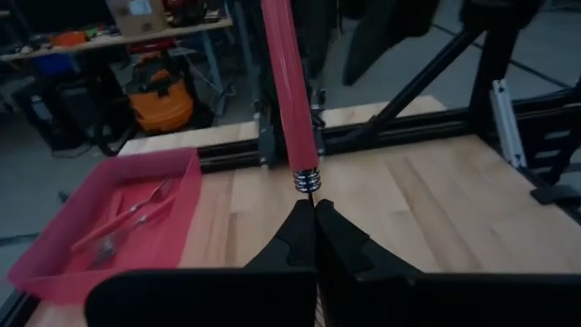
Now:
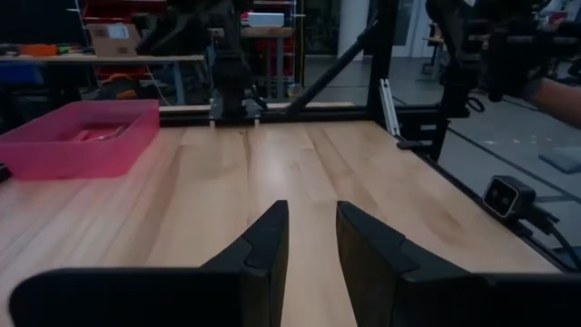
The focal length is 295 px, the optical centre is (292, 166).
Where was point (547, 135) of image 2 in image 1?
out of view
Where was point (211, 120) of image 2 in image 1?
[263, 163]
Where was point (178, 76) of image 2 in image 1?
[208, 44]
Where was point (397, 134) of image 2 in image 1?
[521, 166]
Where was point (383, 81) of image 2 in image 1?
[497, 83]
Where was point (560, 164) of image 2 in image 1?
out of view
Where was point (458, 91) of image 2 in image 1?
out of view
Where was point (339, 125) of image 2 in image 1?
[431, 150]
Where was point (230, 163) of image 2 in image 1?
hidden
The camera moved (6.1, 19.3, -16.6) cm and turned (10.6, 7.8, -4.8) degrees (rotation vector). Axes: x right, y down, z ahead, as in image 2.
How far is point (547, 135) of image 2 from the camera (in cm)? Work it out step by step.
In image 1: out of view, so can't triangulate
Depth: about 299.4 cm
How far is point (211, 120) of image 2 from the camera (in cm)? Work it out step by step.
In image 1: (263, 163)
Lens distortion: small
With the camera's turn undone = (263, 163) rotated by (-10.6, -7.8, 4.8) degrees = (219, 214)
Shift in y = 214 - 120 = 94 px
Pixels from centre = 214 - 166 = 48 px
Depth = (focal length * move down - pixels from centre * move ahead) / shift = (295 * 19.3 - 48 * (-16.6)) / 94 = (5693.5 - (-796.8)) / 94 = 6490.3 / 94 = 69.0 cm
